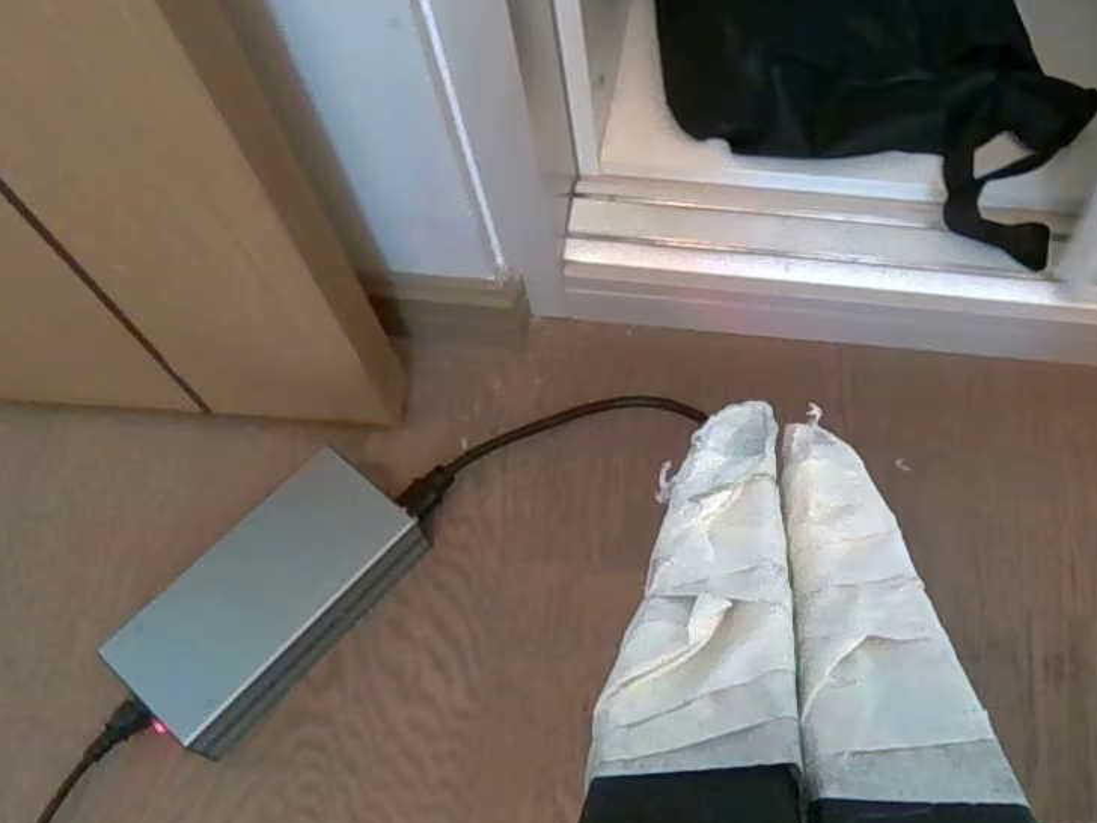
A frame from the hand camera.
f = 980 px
Counting objects from the left edge of the photo, would the grey power brick at (261, 597) be counted before the track? yes
If the image were flipped so that left becomes right, which side of the track would the grey power brick at (261, 597) be on, left or right? right
